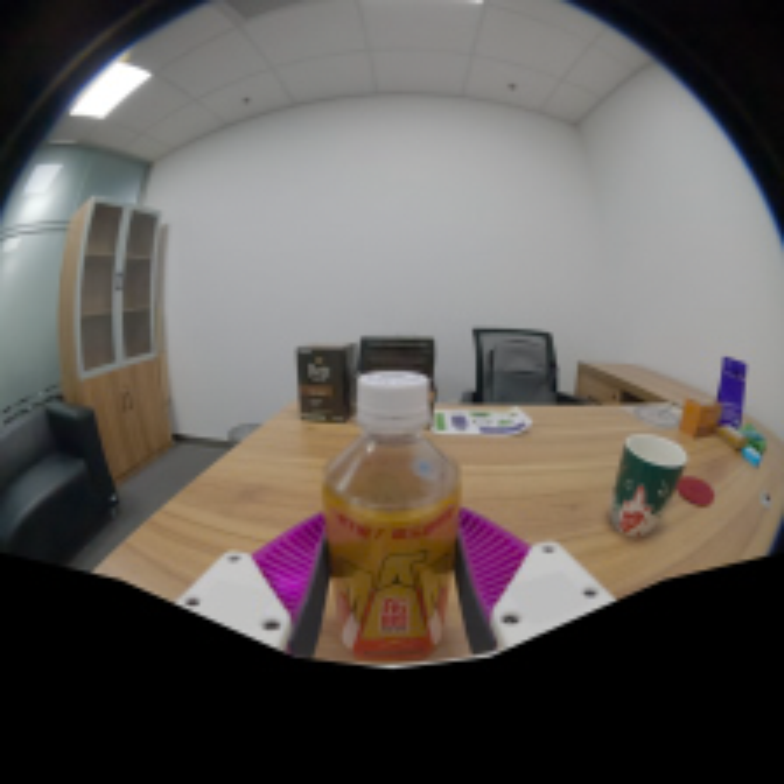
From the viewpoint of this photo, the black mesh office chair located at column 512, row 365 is 1.259 metres away.
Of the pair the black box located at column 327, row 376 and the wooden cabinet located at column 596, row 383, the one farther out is the wooden cabinet.
